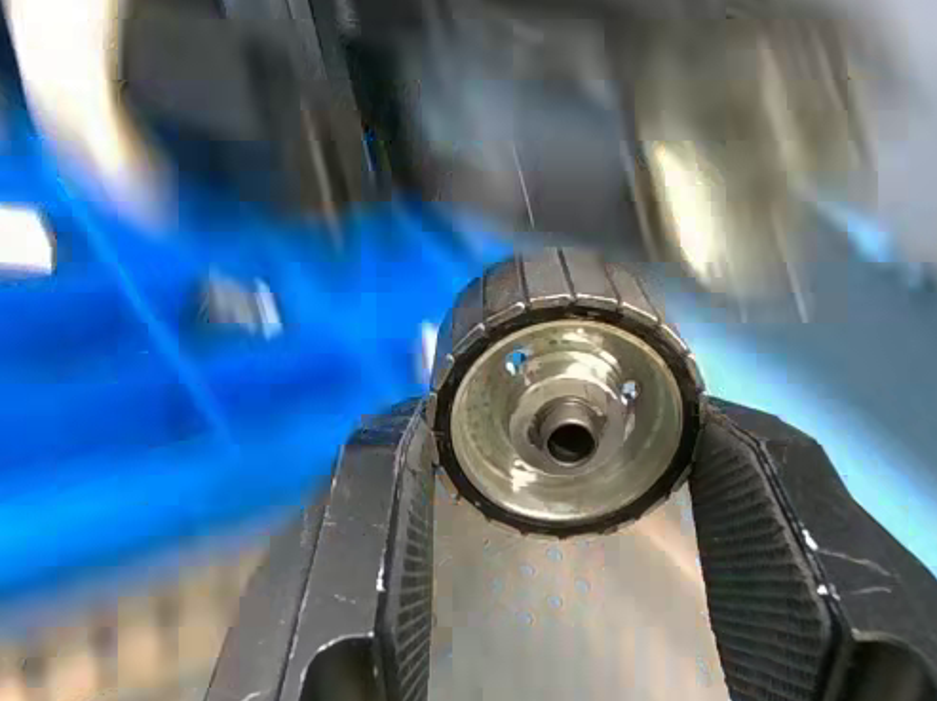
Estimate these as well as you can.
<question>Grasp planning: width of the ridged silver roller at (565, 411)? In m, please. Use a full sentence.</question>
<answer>From the image, the width of the ridged silver roller at (565, 411) is estimated at 0.032 m.</answer>
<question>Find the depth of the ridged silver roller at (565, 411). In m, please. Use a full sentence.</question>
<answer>The ridged silver roller at (565, 411) has a depth from the camera of 0.090 m.</answer>
